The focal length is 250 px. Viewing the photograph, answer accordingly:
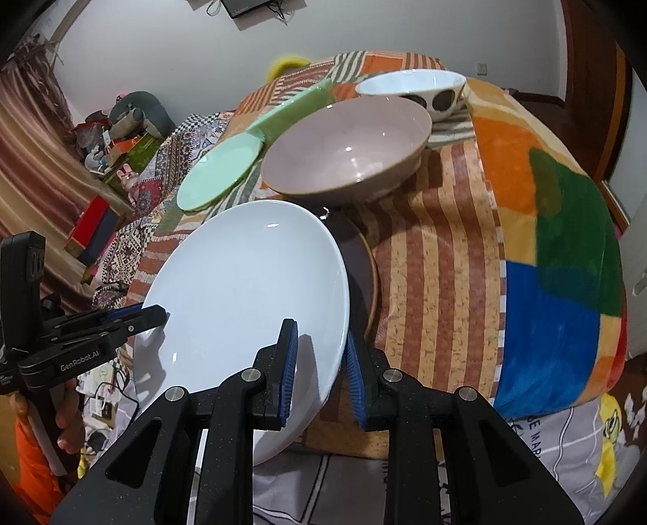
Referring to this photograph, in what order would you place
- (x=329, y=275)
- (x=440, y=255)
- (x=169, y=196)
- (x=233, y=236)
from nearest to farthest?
(x=329, y=275) < (x=440, y=255) < (x=233, y=236) < (x=169, y=196)

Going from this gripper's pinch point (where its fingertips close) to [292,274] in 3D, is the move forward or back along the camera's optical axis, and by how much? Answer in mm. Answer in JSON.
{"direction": "forward", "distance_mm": 27}

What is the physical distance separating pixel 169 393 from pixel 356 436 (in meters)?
0.129

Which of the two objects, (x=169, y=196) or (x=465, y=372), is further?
(x=169, y=196)

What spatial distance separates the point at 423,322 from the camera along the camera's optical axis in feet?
0.503

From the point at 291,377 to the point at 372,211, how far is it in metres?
0.150

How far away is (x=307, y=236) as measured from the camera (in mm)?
153

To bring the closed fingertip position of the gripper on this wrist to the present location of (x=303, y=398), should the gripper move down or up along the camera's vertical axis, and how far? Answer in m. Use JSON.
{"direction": "down", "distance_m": 0.024}

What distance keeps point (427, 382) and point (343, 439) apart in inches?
2.70

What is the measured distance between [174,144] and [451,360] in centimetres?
113.6

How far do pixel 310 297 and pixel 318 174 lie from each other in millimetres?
153

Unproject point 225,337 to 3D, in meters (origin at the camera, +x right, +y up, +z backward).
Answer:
(-0.064, -0.048, -0.163)

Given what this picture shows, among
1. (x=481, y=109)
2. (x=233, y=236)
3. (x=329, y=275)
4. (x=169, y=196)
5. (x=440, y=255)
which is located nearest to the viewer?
(x=329, y=275)

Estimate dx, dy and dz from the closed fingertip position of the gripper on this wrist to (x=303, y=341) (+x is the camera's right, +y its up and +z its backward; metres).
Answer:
(-0.008, -0.003, -0.001)

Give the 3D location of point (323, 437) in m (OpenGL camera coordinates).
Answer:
(0.005, -0.118, -0.146)

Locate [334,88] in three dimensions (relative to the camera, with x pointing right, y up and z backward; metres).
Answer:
(0.033, 0.332, -0.374)

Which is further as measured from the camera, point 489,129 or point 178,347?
point 489,129

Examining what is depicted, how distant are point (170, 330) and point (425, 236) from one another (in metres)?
0.218

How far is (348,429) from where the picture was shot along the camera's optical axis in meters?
0.143

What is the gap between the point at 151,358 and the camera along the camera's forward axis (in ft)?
0.544

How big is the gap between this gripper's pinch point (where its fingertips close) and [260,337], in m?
0.043

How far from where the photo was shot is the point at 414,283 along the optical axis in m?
0.164

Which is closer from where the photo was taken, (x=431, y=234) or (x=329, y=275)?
(x=329, y=275)

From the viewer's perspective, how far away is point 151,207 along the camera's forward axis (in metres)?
0.832

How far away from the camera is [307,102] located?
0.247m

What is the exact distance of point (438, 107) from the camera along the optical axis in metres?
0.203

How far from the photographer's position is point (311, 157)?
24.4 cm
